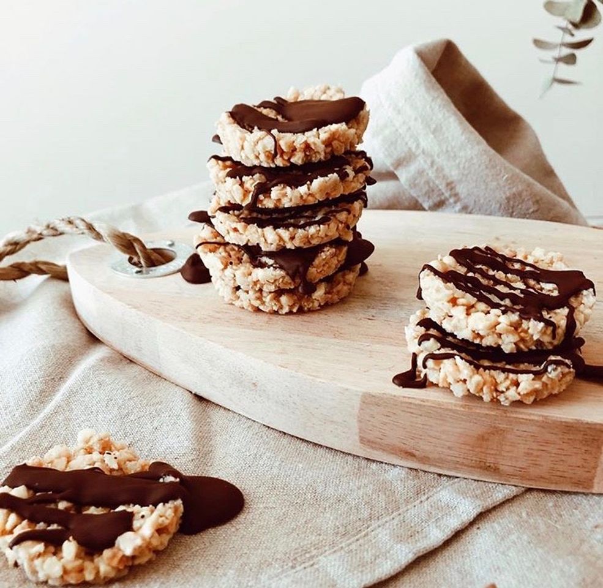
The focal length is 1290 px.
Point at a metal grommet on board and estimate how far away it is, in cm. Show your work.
Pixel: (158, 269)
Opposite edges: (113, 271), (194, 250)
Size in pixels = sqrt((194 - 113)**2 + (271 - 250)**2) = 84 px
Physical size ~ 3.6 cm
Distance = focal length * physical size / size in pixels = 1290 * 3.6 / 84 = 55.3 cm
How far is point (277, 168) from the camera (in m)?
0.477
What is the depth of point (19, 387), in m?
0.510
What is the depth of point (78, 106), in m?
0.801
